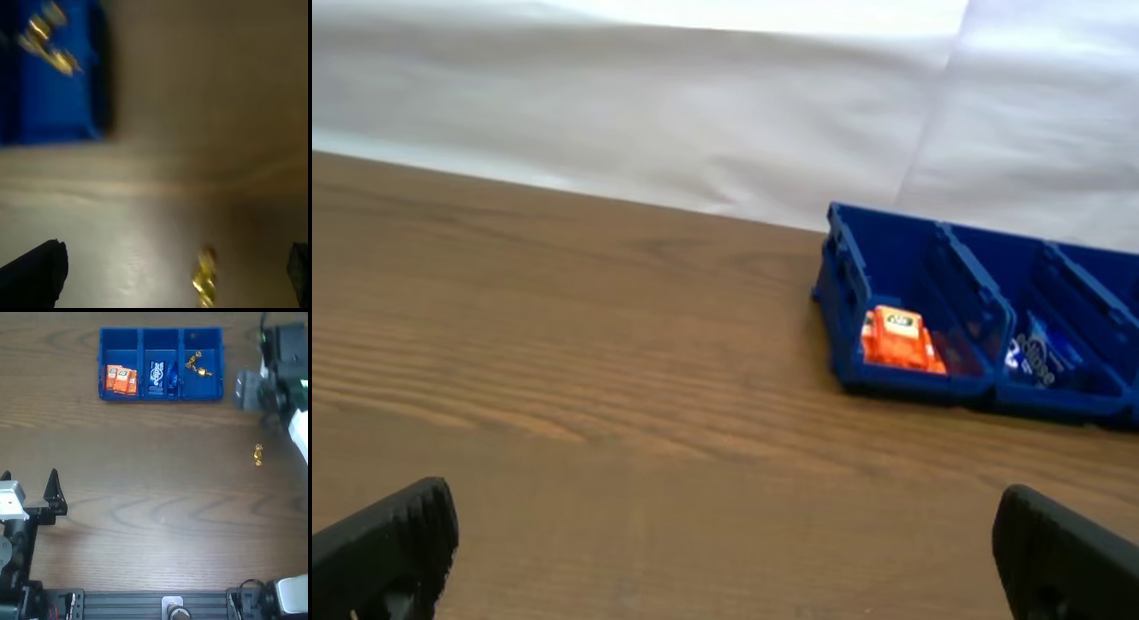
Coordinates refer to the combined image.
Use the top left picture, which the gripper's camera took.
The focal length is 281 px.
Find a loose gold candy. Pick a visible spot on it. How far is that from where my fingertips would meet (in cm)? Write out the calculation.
Where the fingertips would meet: at (181, 242), depth ~ 9.9 cm
Loose gold candy: at (205, 280), depth ~ 27.6 cm
Forward = object depth - fingertip depth = 27.6 - 9.9 = 17.7 cm
Right of the fingertips ~ 2.4 cm
Down from the fingertips ~ 9.1 cm
Straight-line distance = sqrt(forward**2 + right**2 + down**2) = sqrt(17.7**2 + 2.4**2 + 9.1**2) = 20.0 cm
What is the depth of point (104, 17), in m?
0.30
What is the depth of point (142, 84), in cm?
29.5
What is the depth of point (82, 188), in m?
0.28
